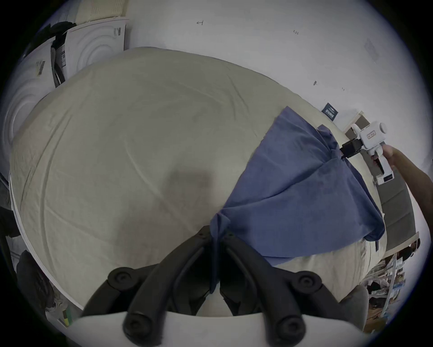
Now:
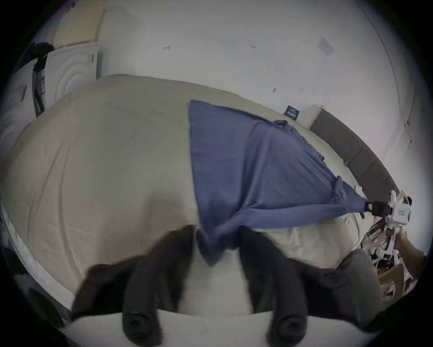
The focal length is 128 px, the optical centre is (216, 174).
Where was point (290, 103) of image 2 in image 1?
[329, 101]
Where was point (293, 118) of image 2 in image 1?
[330, 118]
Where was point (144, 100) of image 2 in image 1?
[163, 70]
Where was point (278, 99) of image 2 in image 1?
[318, 94]
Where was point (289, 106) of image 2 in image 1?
[328, 104]
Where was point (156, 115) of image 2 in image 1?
[171, 85]
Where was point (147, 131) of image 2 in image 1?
[153, 101]
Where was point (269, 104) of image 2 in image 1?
[307, 98]
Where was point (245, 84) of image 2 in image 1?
[284, 71]
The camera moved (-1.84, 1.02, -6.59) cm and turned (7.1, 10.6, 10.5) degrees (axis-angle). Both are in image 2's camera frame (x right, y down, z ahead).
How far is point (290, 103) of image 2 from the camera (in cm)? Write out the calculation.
In image 1: (329, 101)
Lens distortion: too large to triangulate
Depth ≈ 102.4 cm
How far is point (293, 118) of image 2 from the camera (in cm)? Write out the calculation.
In image 1: (330, 118)
Lens distortion: too large to triangulate
Depth ≈ 114.3 cm
